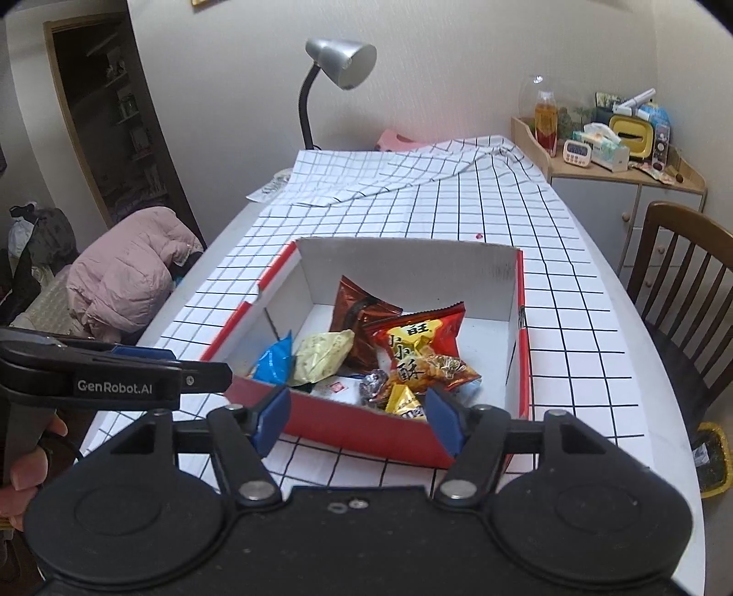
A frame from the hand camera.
Measured from the camera, the spot at pixel (603,245) is 78.4 centimetres away.
The camera's distance to the spot at pixel (196,118) comes out to 101.1 centimetres.
The distance from the camera to the spot at pixel (362,567) is 4.0 centimetres.
Of the spot at pixel (325,347) and the spot at pixel (466,185), the one sitting further away is the spot at pixel (466,185).
The Euclidean distance from the spot at pixel (362,567) to the spot at pixel (359,469) measures 28.5 centimetres.
Between the spot at pixel (603,245) and the spot at pixel (205,240), the distance is 151.4 centimetres.
